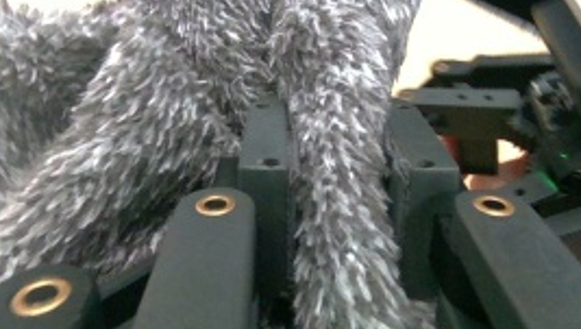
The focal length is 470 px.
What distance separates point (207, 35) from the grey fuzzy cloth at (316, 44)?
3.0 centimeters
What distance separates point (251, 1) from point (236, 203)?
6.4 centimeters
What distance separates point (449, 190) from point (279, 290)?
3.5 centimeters
